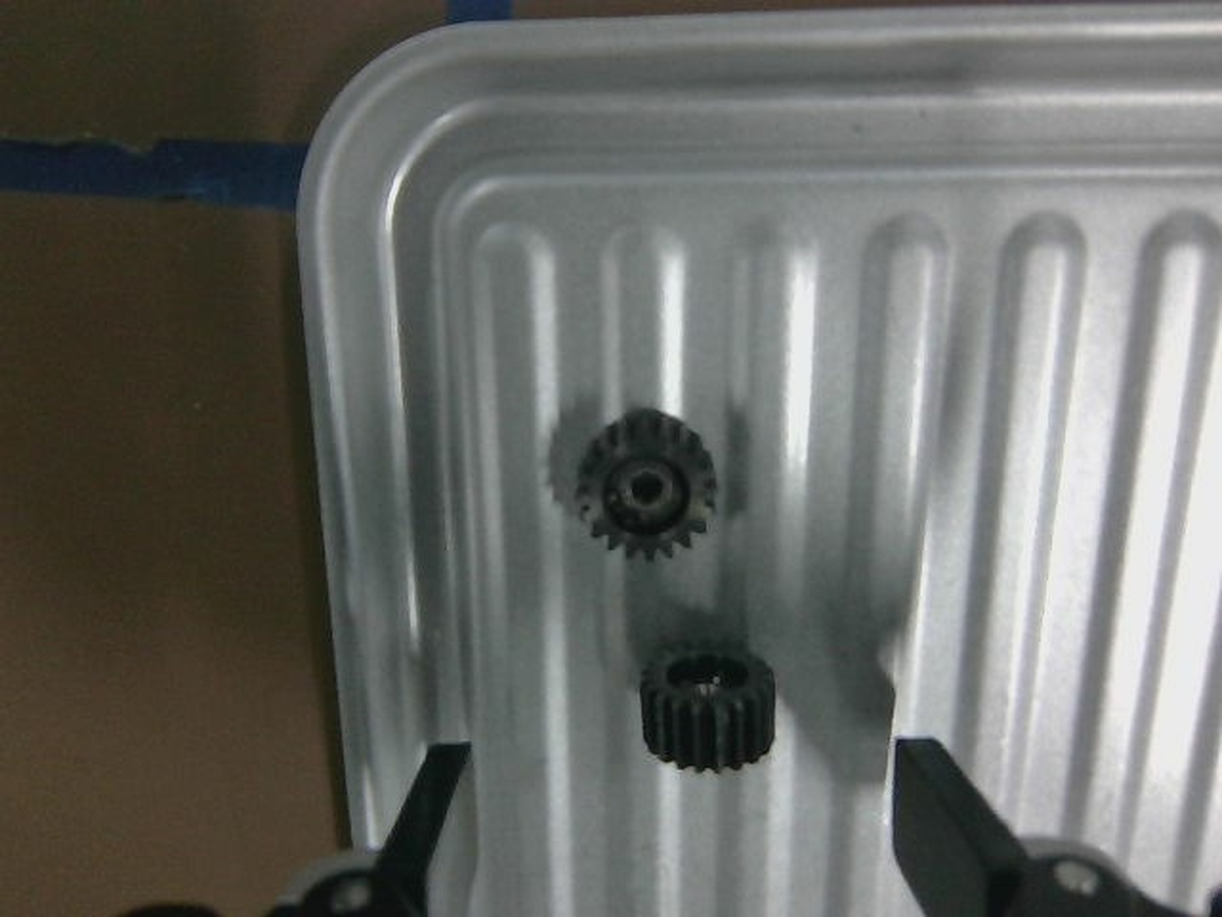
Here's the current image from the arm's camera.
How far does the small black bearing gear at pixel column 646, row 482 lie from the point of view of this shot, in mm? 137mm
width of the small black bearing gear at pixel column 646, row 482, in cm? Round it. 2cm
